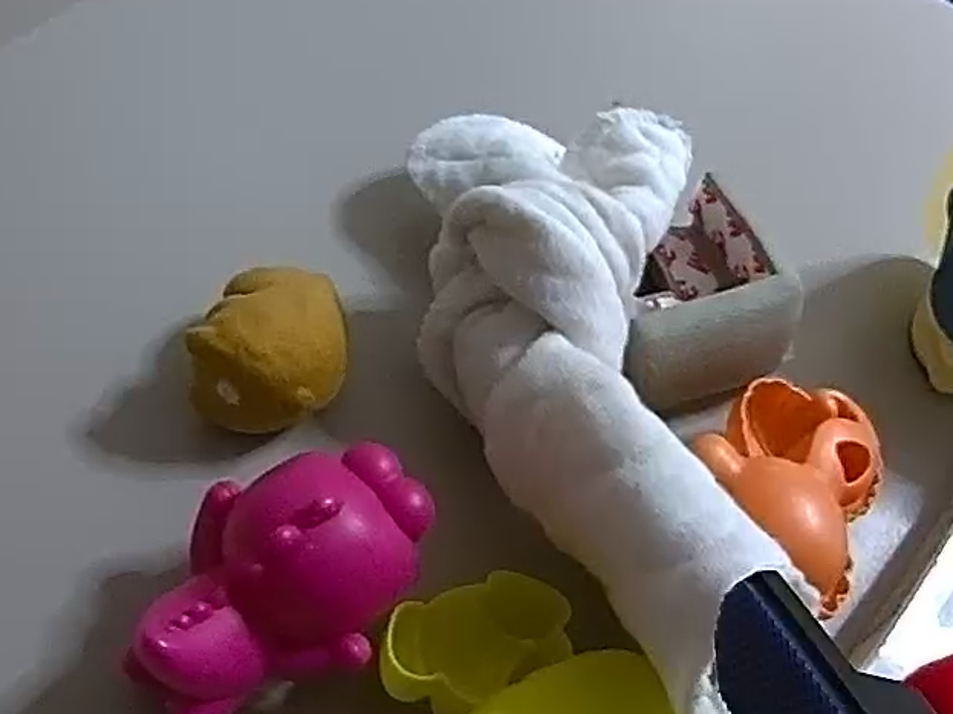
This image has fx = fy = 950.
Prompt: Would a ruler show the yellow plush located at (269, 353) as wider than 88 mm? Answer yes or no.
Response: No.

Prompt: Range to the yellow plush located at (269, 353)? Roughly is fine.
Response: 211 mm.

